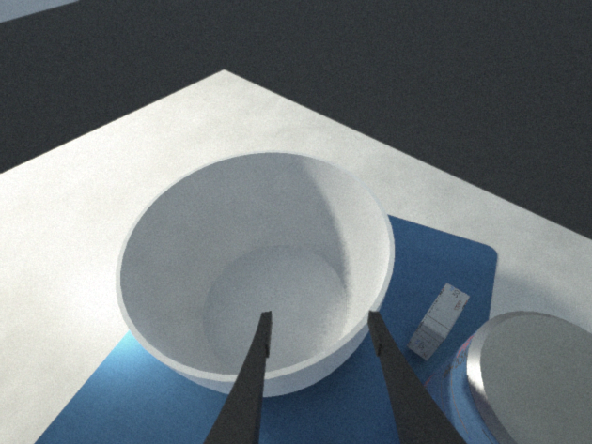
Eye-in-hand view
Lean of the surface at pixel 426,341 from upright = 0°
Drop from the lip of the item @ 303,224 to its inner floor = 10 cm
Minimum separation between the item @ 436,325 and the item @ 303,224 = 3 cm
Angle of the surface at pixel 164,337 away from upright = 8°
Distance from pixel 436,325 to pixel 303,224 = 14 cm
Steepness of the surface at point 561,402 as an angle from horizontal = 0°
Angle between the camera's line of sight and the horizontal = 50°
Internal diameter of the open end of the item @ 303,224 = 17 cm
